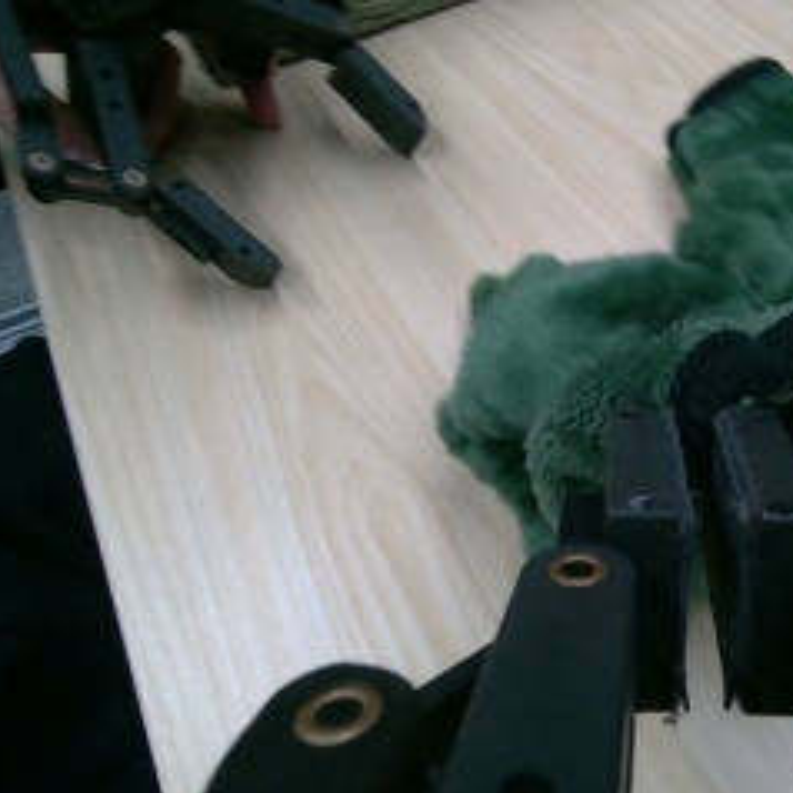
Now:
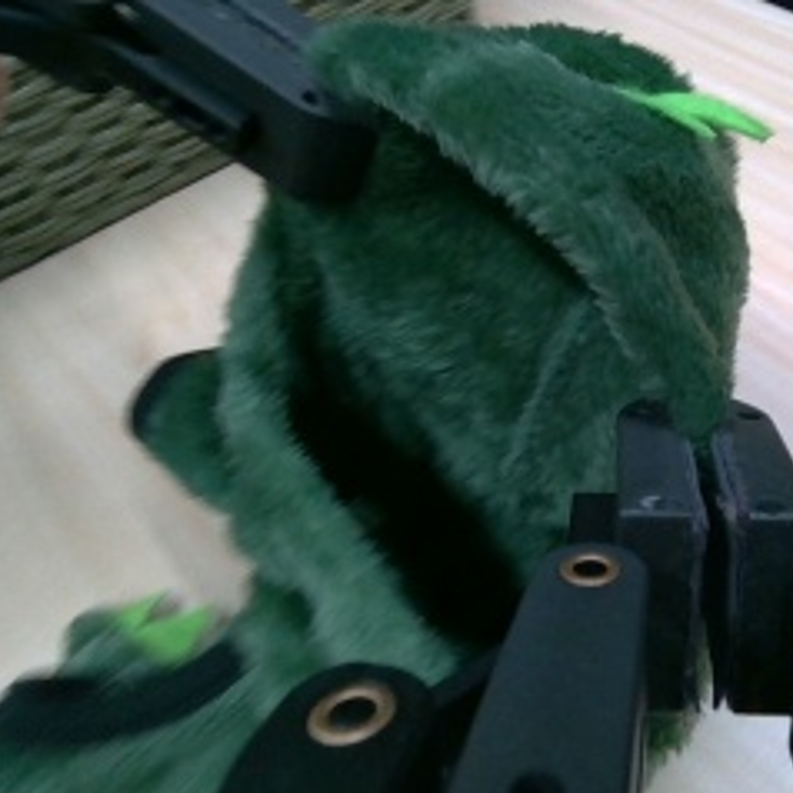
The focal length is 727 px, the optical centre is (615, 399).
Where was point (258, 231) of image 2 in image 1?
moved
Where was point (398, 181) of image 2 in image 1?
moved
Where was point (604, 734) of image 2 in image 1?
on the gripper
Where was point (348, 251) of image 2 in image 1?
moved
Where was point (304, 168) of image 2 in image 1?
moved
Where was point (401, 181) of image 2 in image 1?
moved
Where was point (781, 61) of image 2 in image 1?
out of view
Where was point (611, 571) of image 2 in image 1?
on the gripper
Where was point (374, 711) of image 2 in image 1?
on the gripper
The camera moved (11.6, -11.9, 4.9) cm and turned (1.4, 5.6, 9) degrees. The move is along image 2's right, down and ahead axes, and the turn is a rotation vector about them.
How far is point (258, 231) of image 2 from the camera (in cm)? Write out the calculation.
Same point in image 1: it moved, so can't triangulate
Depth ≈ 14.8 cm
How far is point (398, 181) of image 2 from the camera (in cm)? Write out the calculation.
Same point in image 1: it moved, so can't triangulate
Depth ≈ 13.4 cm
